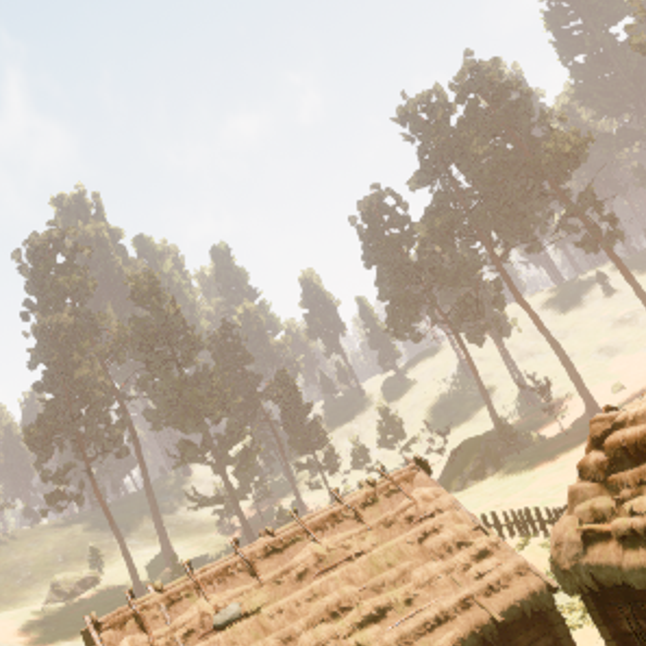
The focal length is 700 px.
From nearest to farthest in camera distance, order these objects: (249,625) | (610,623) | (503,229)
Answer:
(610,623), (249,625), (503,229)

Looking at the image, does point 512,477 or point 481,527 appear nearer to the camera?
point 481,527

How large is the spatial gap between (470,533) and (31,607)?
218ft

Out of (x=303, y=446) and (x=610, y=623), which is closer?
(x=610, y=623)

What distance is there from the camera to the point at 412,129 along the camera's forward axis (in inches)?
2845

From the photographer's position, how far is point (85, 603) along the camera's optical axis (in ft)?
229

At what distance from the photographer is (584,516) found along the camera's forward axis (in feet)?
58.5

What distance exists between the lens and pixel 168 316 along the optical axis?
7623 cm

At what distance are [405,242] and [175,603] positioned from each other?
55849 mm

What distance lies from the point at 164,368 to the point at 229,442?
35.1ft

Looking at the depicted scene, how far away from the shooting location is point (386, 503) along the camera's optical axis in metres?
24.8

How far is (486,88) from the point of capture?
2943 inches

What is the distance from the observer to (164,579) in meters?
71.9

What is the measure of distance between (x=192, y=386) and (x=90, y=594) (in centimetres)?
2502

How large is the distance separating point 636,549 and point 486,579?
637cm

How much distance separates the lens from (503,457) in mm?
68761

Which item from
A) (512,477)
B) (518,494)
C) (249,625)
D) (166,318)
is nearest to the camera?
(249,625)

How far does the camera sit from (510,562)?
2235 cm

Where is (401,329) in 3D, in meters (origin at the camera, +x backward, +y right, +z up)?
(-72.02, 7.45, -0.50)

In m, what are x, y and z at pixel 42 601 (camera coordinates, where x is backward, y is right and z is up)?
(-76.31, -31.70, -30.94)

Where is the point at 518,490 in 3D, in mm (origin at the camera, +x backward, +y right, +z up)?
(-50951, 13244, -11546)

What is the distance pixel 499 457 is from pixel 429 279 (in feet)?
59.5

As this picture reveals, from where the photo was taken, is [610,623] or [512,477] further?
[512,477]
